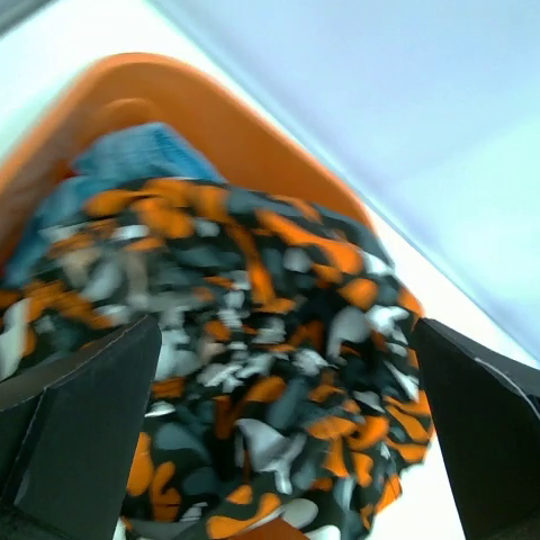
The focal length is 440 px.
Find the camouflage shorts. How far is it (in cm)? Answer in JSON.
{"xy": [270, 315], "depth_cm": 30.1}
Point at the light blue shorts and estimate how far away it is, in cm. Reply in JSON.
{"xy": [141, 152], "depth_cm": 32.8}
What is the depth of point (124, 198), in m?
0.241
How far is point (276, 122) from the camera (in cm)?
61.1
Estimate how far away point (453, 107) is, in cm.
52.0
